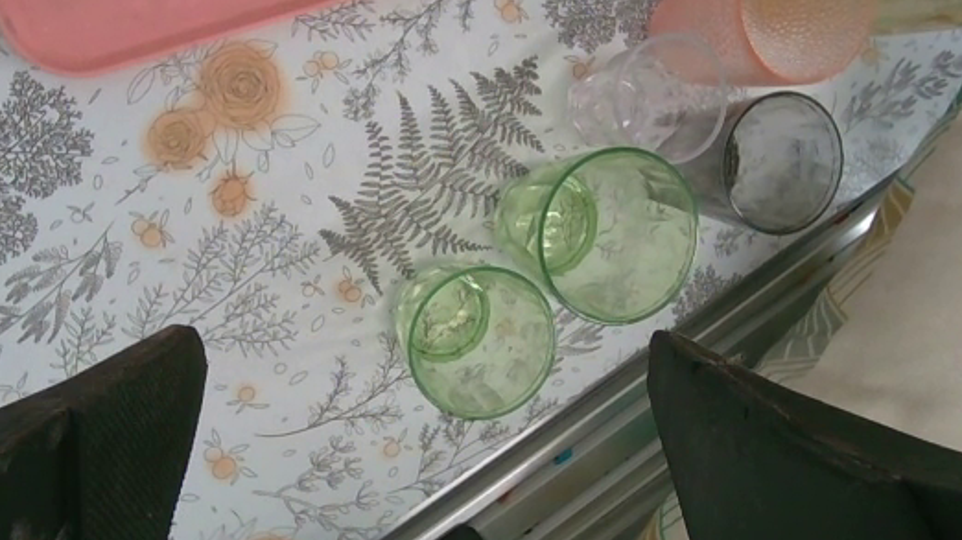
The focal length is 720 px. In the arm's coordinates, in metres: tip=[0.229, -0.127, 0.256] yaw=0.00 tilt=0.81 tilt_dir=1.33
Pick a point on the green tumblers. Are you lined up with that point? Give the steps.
Green tumblers: at (480, 340)
Spot straight below the gripper: (316, 246)
Offset right in the image ≈ 0.092 m
Offset up in the image ≈ -0.055 m
Image right, in the arm's axes = (cos(yaw), sin(yaw)) = (cos(0.00), sin(0.00)) = (1.000, 0.000)
Image up, in the arm's axes = (-sin(yaw), cos(yaw)) = (0.000, 1.000)
Move = offset right * image right + offset up * image up = 0.092 * (1.000, 0.000) + (-0.055) * (0.000, 1.000) = (0.092, -0.055) m
Goal = tip + move = (0.229, -0.127) + (0.092, -0.055) = (0.321, -0.182) m
Length of the move = sqrt(0.092^2 + (-0.055)^2) = 0.107 m
Lined up (within 0.02 m)? 0.107 >= 0.02, so no
